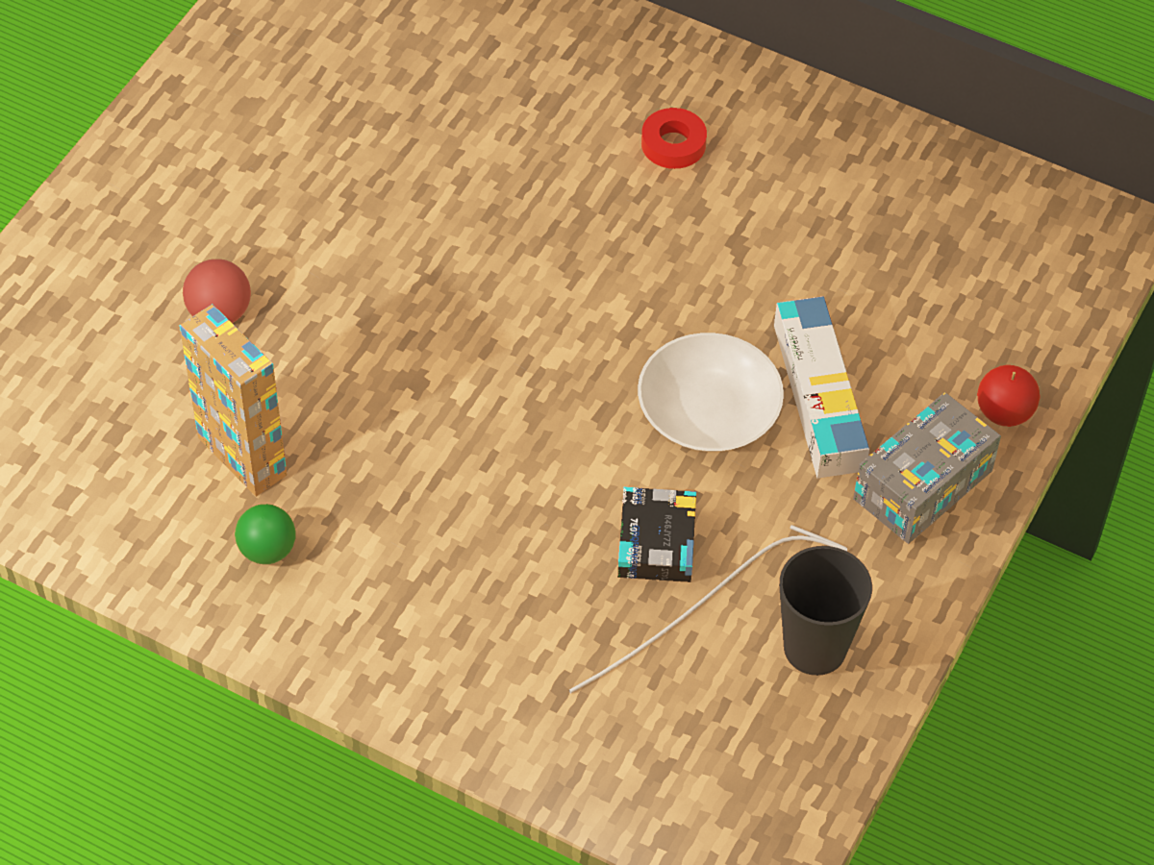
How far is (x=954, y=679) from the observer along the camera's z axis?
3318 millimetres

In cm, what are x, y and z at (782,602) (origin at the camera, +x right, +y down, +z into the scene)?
(18.3, 15.2, 248.8)

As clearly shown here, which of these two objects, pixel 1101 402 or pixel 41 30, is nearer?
pixel 1101 402

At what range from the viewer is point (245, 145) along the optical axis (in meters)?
2.915

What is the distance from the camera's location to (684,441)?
8.824 ft

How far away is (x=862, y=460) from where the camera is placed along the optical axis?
2.674 meters

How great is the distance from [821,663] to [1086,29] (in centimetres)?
166.6

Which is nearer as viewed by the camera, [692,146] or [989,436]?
[989,436]

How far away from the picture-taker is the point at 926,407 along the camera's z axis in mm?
2661

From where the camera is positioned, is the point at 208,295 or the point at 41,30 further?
the point at 41,30

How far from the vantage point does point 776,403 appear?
106.48 inches

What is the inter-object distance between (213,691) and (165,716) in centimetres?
6.4

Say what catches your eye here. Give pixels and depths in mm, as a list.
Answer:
- bowl (710, 391): 2738 mm

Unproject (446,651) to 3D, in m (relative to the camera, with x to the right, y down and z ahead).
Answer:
(-0.120, 0.202, 2.569)

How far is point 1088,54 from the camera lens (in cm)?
389.8

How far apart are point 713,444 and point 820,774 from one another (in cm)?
36.4

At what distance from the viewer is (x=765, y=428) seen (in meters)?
2.681

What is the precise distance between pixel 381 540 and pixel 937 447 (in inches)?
20.99
